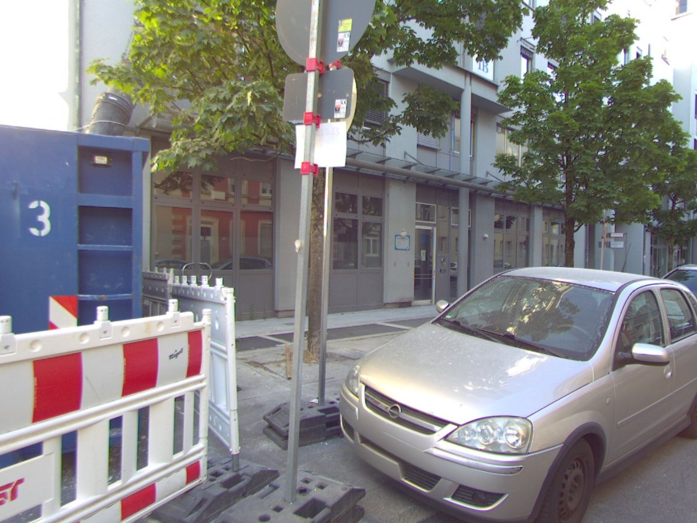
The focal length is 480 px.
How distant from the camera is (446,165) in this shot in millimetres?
14728

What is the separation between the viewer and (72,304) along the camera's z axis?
2.99 m

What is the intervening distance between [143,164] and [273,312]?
727 centimetres

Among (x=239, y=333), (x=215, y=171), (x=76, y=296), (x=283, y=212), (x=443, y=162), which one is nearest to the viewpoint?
(x=76, y=296)

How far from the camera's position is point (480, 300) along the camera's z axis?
3.95 metres

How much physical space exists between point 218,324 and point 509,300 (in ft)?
23.1

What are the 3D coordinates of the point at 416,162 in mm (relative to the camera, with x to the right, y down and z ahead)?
(1938, -2713, 13631)

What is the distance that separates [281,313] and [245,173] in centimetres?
305

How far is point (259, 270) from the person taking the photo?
10592mm

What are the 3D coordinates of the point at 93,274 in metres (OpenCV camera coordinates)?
(-1.66, 0.08, 3.22)

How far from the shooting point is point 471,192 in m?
15.6

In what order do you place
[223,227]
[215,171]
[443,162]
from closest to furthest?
[215,171], [443,162], [223,227]

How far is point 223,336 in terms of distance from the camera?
8.18 meters

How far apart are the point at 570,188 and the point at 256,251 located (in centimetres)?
759

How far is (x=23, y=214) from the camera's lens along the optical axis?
9.55 feet

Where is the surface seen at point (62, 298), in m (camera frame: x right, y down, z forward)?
(-1.72, 0.22, 2.98)

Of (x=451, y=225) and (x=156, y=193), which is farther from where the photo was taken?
(x=451, y=225)

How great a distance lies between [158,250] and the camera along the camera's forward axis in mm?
9216

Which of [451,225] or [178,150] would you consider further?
[451,225]

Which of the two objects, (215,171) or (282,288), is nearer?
(215,171)

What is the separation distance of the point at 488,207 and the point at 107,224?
1427 cm

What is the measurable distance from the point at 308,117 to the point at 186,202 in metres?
7.64

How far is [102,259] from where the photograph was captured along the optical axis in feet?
10.6
